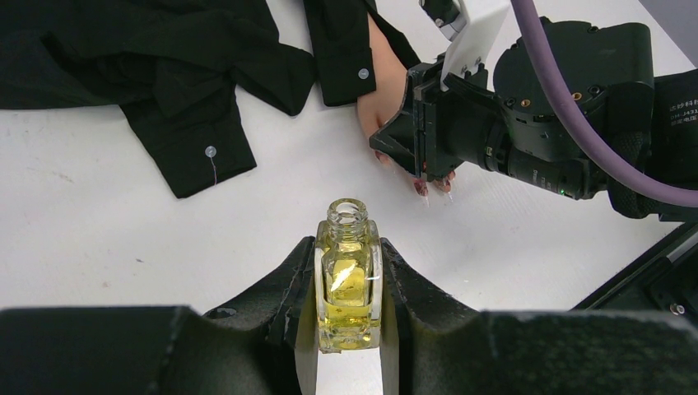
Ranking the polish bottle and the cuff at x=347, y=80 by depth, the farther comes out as the cuff.
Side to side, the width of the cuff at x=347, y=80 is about 6 cm.
